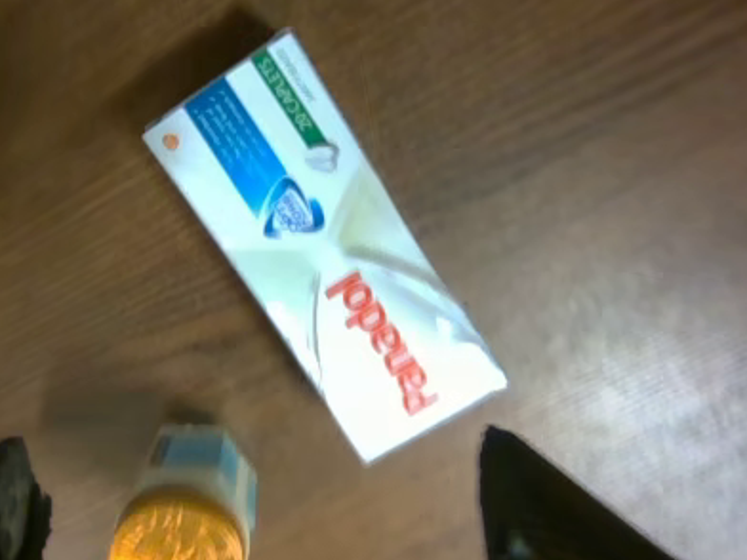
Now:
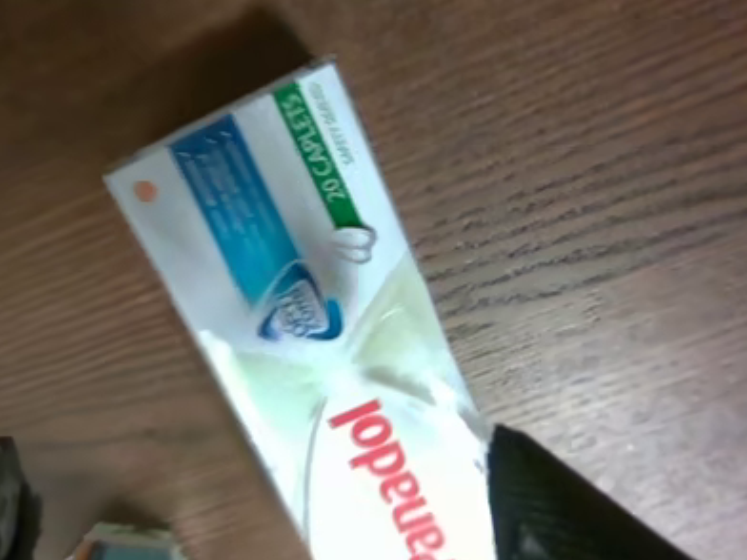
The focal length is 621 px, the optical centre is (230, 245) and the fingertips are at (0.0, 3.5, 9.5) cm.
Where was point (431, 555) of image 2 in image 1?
[419, 392]
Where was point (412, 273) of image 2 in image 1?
[370, 174]
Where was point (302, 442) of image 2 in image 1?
[307, 313]
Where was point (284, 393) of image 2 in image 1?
[289, 277]
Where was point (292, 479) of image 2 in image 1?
[305, 344]
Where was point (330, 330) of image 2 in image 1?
[315, 223]
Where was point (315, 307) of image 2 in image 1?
[302, 208]
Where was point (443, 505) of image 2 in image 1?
[420, 350]
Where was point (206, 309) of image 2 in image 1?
[225, 223]
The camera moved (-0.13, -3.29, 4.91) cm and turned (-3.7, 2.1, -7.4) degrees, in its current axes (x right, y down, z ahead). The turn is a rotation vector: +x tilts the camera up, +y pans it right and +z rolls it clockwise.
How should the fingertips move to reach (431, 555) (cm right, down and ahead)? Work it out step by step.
Same point in image 1: (419, 392)
Lens distortion: small
Corrected for the turn = (419, 392) rotated by (3.7, -2.1, 7.4) degrees = (375, 370)
Parallax in y = 370 - 555 = -185 px
Pixels from centre = 370 - 245 = 125 px
Depth = (focal length · move down - pixels from centre · move ahead) / parallax = (621 · (-3.29) - 125 · 4.91) / (-185) = (-2043.09 - 613.75) / (-185) = -2656.84 / (-185) = 14.4 cm
Right of the camera = (x - centre x) · depth / focal length = (431 - 230) · 14.4 / 621 = 4.7 cm
Down from the camera = (y - centre y) · depth / focal length = (555 - 245) · 14.4 / 621 = 7.2 cm
Offset = (right, down, depth) - fingertips = (4.7, 7.2, 14.4) - (0.0, 3.5, 9.5) = (4.7, 3.7, 4.9) cm
Between the fingers? no
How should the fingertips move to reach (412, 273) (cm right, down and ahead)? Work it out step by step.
Same point in image 1: (370, 174)
Lens distortion: small
Corrected for the turn = (370, 174) rotated by (3.7, -2.1, 7.4) degrees = (358, 151)
Parallax in y = 151 - 273 = -122 px
Pixels from centre = 151 - 245 = -94 px
Depth = (focal length · move down - pixels from centre · move ahead) / parallax = (621 · (-3.29) - (-94) · 4.91) / (-122) = (-2043.09 - (-461.54)) / (-122) = -1581.55 / (-122) = 13.0 cm
Right of the camera = (x - centre x) · depth / focal length = (412 - 230) · 13.0 / 621 = 3.8 cm
Down from the camera = (y - centre y) · depth / focal length = (273 - 245) · 13.0 / 621 = 0.6 cm
Offset = (right, down, depth) - fingertips = (3.8, 0.6, 13.0) - (0.0, 3.5, 9.5) = (3.8, -2.9, 3.5) cm
Between the fingers? no
